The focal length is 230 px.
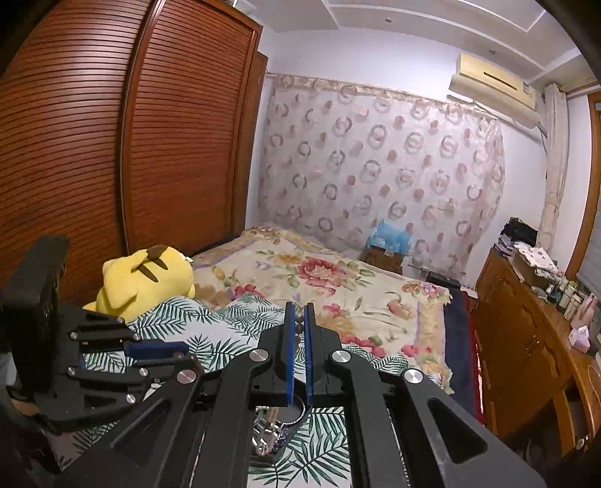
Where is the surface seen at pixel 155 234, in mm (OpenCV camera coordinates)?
(-664, -90, 922)

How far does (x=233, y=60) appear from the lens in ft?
2.92

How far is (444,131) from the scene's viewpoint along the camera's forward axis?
4.778 feet

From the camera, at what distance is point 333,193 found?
2.06m

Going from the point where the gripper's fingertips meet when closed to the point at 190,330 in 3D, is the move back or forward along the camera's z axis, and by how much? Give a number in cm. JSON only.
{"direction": "forward", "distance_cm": 29.4}

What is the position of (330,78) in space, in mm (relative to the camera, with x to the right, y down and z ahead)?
(291, -1605, 1667)

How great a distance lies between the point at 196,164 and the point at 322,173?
1277 mm

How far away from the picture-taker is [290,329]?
0.10 m

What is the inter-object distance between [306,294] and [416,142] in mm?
1571

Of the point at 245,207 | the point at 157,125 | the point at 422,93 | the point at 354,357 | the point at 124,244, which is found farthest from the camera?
the point at 245,207

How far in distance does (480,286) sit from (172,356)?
228.5cm

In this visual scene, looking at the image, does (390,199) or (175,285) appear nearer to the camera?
(175,285)

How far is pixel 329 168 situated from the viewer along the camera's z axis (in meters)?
1.99

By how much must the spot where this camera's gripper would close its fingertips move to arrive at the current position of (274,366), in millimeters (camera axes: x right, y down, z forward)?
(-10, 5, -52)

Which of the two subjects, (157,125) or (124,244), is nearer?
(157,125)

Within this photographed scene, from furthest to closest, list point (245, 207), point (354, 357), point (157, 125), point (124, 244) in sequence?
point (245, 207)
point (124, 244)
point (157, 125)
point (354, 357)

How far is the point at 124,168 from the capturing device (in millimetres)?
655

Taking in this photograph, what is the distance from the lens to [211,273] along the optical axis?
3.229ft

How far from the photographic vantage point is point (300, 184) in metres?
2.15

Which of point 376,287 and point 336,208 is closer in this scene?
point 376,287

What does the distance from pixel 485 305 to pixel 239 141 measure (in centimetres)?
219.7

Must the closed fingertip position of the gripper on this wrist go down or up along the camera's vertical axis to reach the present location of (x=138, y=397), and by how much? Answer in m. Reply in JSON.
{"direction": "down", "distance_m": 0.061}

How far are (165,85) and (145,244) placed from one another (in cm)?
71.1

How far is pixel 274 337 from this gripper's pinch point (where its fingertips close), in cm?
3.7

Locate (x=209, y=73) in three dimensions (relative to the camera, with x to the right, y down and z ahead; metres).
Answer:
(-0.438, -0.883, 0.812)

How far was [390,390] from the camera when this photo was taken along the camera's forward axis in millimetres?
66

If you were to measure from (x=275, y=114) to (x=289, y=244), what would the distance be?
140.9 centimetres
